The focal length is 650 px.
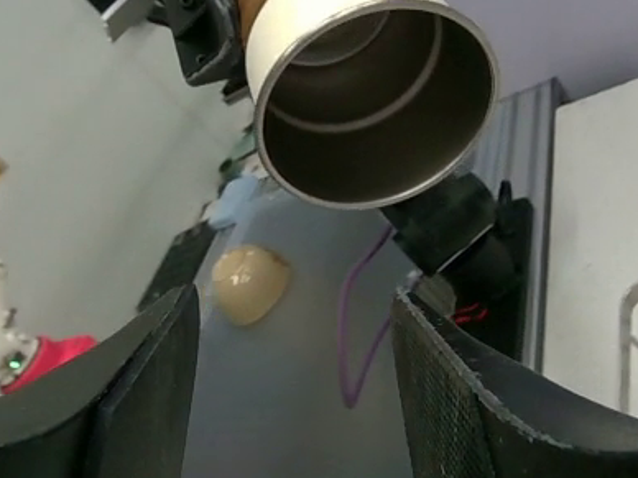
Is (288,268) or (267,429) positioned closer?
(267,429)

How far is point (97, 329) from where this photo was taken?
2204 mm

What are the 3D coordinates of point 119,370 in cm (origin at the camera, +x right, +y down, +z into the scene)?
(-2.8, 1.8, 9.1)

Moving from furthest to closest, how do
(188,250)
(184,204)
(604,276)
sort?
(184,204), (188,250), (604,276)

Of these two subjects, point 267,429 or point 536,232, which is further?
point 267,429

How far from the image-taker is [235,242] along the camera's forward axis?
3.437ft

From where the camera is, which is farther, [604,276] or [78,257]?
[78,257]

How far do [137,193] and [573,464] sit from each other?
2435 mm

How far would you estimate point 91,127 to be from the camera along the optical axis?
2264 mm

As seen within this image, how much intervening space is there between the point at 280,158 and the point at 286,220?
0.78m

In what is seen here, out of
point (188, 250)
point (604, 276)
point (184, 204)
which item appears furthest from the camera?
point (184, 204)

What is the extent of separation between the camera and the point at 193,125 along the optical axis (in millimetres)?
2601

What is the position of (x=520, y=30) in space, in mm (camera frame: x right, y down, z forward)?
(231, -240, 734)

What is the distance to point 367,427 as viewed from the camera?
0.63 meters

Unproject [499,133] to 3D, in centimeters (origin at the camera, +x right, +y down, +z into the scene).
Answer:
(21.5, -12.6, 77.2)

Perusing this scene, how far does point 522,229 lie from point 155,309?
22.19 inches

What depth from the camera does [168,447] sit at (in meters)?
0.11

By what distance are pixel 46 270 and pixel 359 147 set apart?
6.808 feet

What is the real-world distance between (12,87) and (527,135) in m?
1.87

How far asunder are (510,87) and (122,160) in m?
1.83

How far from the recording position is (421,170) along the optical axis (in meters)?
0.22

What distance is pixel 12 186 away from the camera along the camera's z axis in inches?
80.37

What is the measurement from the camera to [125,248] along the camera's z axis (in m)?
2.32
